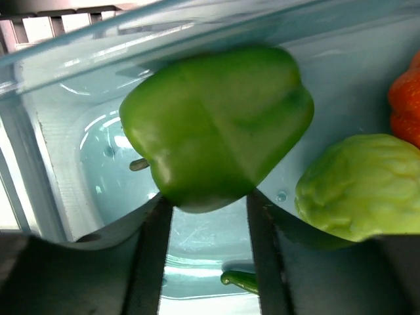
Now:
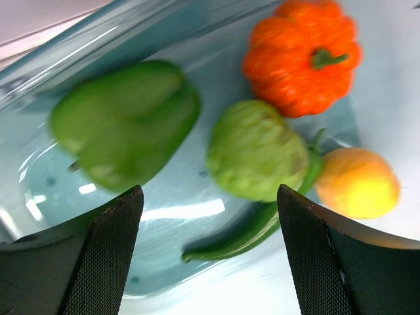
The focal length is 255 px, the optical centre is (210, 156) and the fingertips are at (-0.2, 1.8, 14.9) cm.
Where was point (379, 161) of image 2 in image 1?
out of view
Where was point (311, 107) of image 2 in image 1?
out of view
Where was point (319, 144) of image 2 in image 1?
out of view
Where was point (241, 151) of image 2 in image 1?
[378, 203]
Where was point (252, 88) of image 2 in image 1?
[396, 121]
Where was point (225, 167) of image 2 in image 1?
[337, 208]
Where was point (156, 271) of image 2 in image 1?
[188, 278]
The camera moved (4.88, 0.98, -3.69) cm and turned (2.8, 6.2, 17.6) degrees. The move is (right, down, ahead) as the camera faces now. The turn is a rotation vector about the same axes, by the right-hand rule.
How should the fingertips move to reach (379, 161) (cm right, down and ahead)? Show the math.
Match in image 1: out of view, so can't triangulate
Depth ≈ 20.5 cm
Right of the camera ≈ 13.8 cm
Down from the camera ≈ 0.5 cm
From the fingertips = (right, down, depth) - fingertips = (13.8, 0.5, 20.5) - (-0.2, 1.8, 14.9) = (14.0, -1.3, 5.6) cm
Between the fingers? no
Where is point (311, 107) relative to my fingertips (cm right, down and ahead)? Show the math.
Match in image 1: out of view, so can't triangulate
Depth ≈ 18.2 cm
Right of the camera = (x - centre x) · depth / focal length = (311 - 210) · 18.2 / 255 = 7.2 cm
Down from the camera = (y - centre y) · depth / focal length = (107 - 156) · 18.2 / 255 = -3.5 cm
From the fingertips = (right, down, depth) - fingertips = (7.2, -3.5, 18.2) - (-0.2, 1.8, 14.9) = (7.4, -5.3, 3.3) cm
Between the fingers? no
